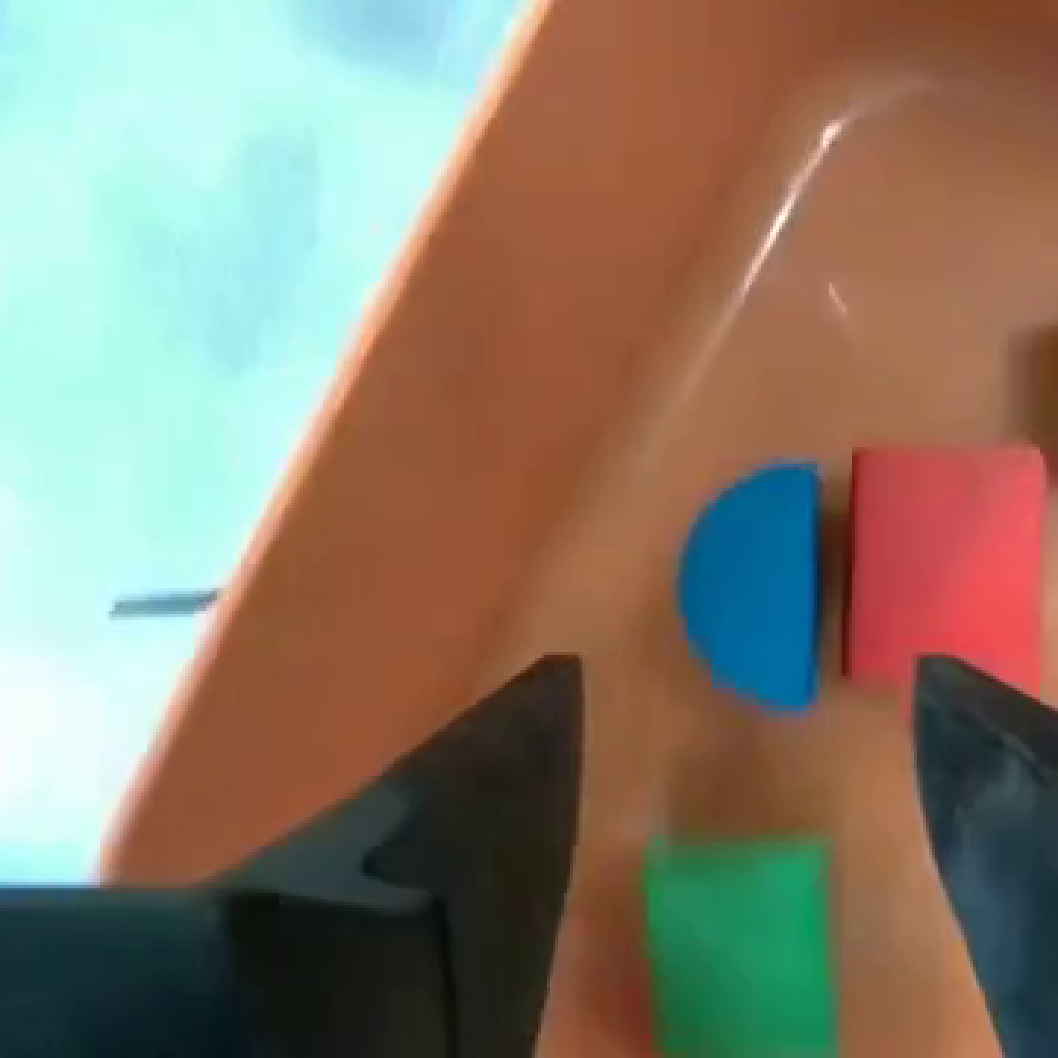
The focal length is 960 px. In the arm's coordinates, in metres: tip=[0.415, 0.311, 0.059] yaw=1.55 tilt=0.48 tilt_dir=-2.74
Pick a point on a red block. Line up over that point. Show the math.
Red block: at (947, 501)
Where the gripper would land: (779, 689)
Error right in the picture ≈ 0.023 m
Error up in the picture ≈ 0.026 m
Picture right, in the arm's axes = (cos(yaw), sin(yaw)) = (cos(1.55), sin(1.55)) = (0.021, 1.000)
Picture up, in the arm's axes = (-sin(yaw), cos(yaw)) = (-1.000, 0.021)
Move = error right · picture right + error up · picture up = 0.023 · (0.021, 1.000) + 0.026 · (-1.000, 0.021) = (-0.026, 0.024) m
Goal = tip + move = (0.415, 0.311) + (-0.026, 0.024) = (0.389, 0.335) m
Length of the move = √((-0.026)² + 0.024²) = 0.035 m
Already lined up (within 0.02 m)? 0.035 ≥ 0.02, so no
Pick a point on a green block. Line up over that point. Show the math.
Green block: at (733, 891)
Where the gripper would land: (779, 689)
Error right in the picture ≈ -0.007 m
Error up in the picture ≈ -0.029 m
Picture right, in the arm's axes = (cos(yaw), sin(yaw)) = (cos(1.55), sin(1.55)) = (0.021, 1.000)
Picture up, in the arm's axes = (-sin(yaw), cos(yaw)) = (-1.000, 0.021)
Move = error right · picture right + error up · picture up = -0.007 · (0.021, 1.000) + (-0.029) · (-1.000, 0.021) = (0.029, -0.008) m
Goal = tip + move = (0.415, 0.311) + (0.029, -0.008) = (0.444, 0.303) m
Length of the move = √(0.029² + (-0.008)²) = 0.030 m
Already lined up (within 0.02 m)? 0.030 ≥ 0.02, so no
